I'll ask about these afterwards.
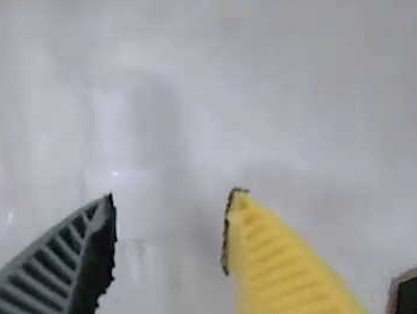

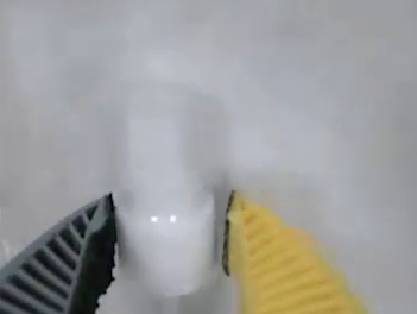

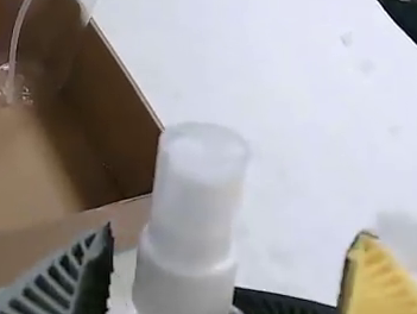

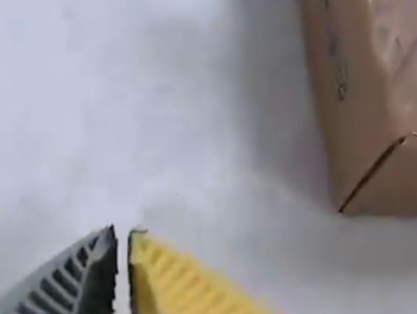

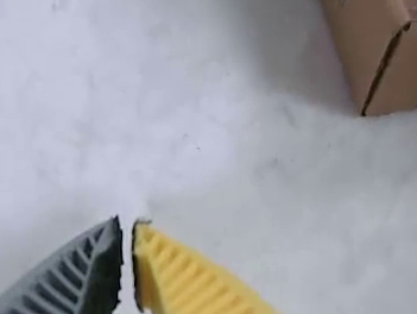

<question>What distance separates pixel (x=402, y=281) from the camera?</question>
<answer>Approx. 16.8 centimeters.</answer>
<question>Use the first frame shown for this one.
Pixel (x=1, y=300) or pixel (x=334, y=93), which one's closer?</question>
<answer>Pixel (x=1, y=300).</answer>
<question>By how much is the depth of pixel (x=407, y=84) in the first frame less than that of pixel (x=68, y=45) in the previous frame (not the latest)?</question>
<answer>8.7 centimeters.</answer>
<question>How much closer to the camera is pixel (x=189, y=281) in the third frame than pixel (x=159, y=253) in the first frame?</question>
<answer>4.8 centimeters.</answer>
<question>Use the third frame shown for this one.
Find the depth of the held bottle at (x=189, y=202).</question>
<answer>Approx. 10.2 centimeters.</answer>
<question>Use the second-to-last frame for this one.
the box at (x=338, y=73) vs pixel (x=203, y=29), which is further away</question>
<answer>Pixel (x=203, y=29).</answer>
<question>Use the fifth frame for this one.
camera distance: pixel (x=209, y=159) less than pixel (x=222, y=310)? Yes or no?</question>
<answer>No.</answer>
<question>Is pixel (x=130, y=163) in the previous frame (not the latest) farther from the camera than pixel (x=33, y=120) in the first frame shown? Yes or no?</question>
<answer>Yes.</answer>
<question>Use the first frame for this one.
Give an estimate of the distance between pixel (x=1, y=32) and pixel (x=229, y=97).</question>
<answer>Approx. 6.6 centimeters.</answer>
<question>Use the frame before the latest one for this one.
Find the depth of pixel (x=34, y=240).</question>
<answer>Approx. 18.2 centimeters.</answer>
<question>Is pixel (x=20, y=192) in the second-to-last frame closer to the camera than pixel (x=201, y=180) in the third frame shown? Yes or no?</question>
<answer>No.</answer>
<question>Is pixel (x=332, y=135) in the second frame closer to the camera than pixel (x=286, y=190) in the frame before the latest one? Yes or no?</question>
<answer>Yes.</answer>
